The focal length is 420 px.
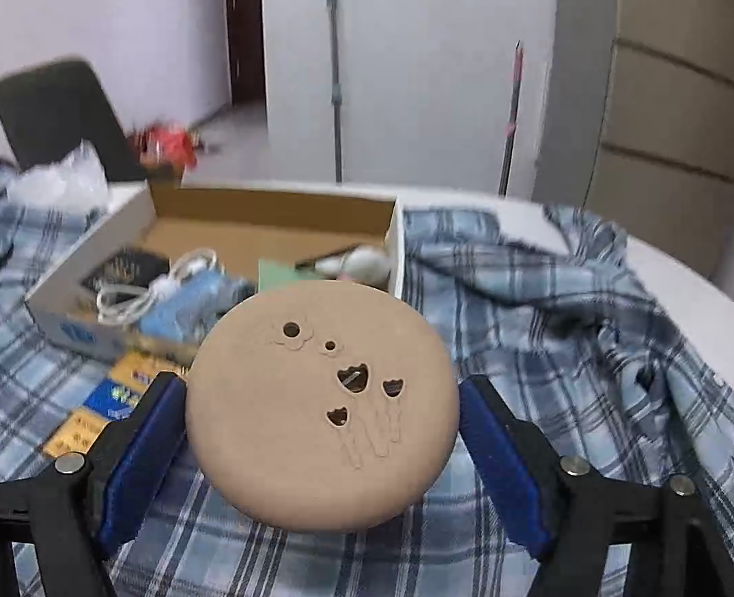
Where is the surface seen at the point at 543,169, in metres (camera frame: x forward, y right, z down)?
(1.258, 0.595, -0.412)

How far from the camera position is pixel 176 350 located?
0.21 meters

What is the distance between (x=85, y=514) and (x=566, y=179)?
1.24 m

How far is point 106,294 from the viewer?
246 millimetres

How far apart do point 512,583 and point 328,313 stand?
0.486 feet

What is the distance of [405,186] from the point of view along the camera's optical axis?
142.8 cm

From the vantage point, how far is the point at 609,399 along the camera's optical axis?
0.22 meters

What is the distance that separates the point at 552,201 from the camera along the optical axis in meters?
1.19

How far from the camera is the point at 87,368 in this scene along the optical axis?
22.9 cm

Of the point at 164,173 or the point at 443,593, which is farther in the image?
the point at 164,173

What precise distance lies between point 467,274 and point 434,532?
0.20m

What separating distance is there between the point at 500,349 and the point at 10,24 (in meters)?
2.23

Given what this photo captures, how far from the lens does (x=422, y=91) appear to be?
122.8 centimetres

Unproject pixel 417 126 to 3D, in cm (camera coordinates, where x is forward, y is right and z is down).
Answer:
(129.7, 17.7, -56.2)

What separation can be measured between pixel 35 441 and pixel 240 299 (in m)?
0.16

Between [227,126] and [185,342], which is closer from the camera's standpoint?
[185,342]

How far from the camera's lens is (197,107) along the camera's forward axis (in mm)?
3112

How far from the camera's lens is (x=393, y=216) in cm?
33.3

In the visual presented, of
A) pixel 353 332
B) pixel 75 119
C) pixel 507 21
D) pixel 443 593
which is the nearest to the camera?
pixel 353 332

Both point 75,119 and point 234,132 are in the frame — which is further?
point 234,132

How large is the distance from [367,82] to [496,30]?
46.1 centimetres

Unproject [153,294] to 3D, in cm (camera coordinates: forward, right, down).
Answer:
(25.7, -14.3, -0.1)

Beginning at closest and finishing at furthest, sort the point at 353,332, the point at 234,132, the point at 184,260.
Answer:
the point at 353,332, the point at 184,260, the point at 234,132
